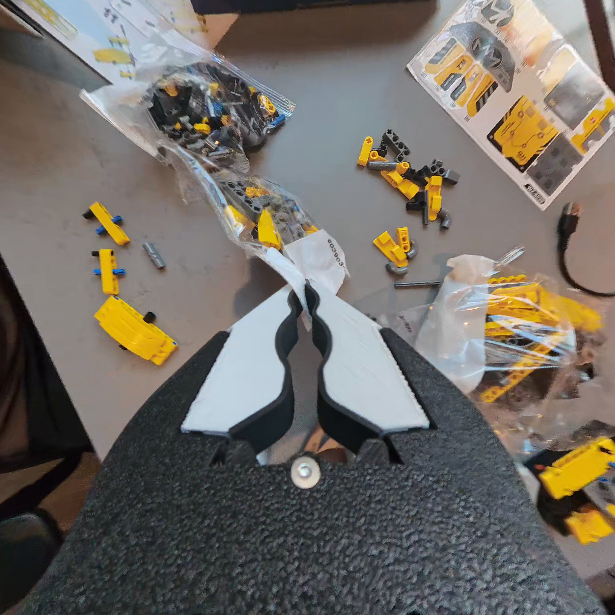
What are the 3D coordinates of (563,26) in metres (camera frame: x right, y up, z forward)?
(0.243, 0.266, 0.245)

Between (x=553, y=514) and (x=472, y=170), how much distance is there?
1.100 ft

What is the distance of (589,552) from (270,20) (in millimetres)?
622

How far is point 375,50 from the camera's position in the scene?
0.770 feet

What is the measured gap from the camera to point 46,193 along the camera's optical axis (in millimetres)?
224

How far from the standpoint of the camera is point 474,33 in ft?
0.79

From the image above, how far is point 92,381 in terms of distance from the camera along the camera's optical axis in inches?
9.34

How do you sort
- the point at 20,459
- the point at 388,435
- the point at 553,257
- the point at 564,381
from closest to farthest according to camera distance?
the point at 388,435 → the point at 564,381 → the point at 553,257 → the point at 20,459

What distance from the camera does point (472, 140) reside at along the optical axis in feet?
0.81

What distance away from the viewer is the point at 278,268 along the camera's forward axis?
131 mm

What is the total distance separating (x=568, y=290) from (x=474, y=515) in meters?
0.32

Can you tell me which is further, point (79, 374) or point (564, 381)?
point (79, 374)

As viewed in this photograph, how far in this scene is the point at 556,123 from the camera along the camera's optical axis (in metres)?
0.25

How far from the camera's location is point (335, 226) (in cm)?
24.3

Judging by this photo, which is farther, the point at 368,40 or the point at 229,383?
the point at 368,40

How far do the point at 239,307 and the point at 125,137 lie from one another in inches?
6.98

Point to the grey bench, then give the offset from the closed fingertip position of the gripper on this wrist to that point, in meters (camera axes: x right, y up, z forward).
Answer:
[326,109], offset (0.018, 0.167, 0.083)

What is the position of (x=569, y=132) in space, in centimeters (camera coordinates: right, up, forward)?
(25.6, 17.1, 25.2)
